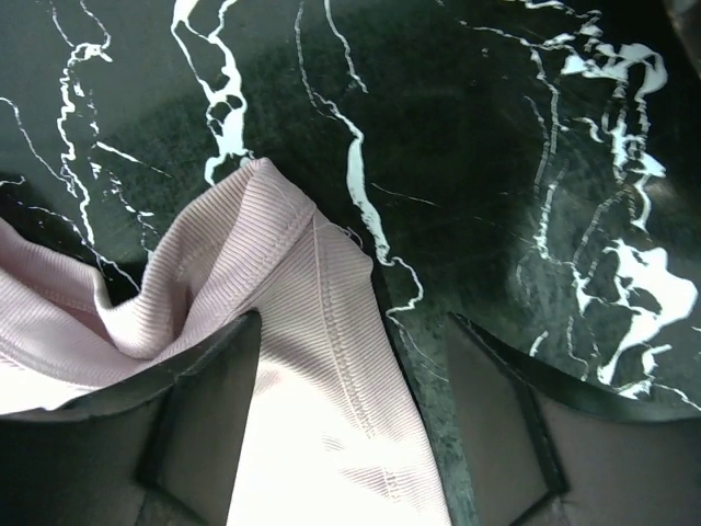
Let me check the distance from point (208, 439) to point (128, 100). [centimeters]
13.1 centimeters.
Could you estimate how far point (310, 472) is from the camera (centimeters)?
19.3 centimeters.
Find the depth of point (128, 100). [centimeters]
16.0 centimeters.
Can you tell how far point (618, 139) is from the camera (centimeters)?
14.2 centimeters.
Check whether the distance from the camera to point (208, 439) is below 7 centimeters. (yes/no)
No.
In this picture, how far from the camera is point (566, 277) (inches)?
6.2 inches.
